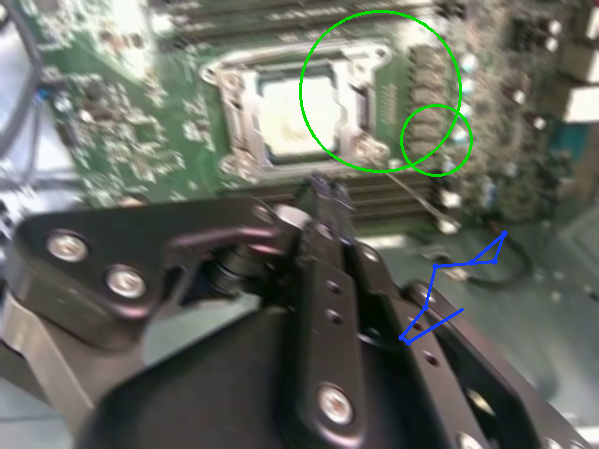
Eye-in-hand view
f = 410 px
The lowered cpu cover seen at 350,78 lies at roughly 22.3 centimeters from the camera.
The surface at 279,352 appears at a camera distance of 7.5 centimeters.
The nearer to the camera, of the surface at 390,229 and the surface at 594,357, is the surface at 594,357.
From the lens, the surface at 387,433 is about 6.9 centimeters away.
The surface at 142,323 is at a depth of 6.8 centimeters.
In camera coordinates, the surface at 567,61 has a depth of 21.5 centimeters.
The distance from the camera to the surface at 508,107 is 23.7 centimeters.
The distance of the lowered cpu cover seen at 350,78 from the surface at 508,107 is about 9.4 centimeters.
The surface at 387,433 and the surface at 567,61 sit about 22.7 centimeters from each other.
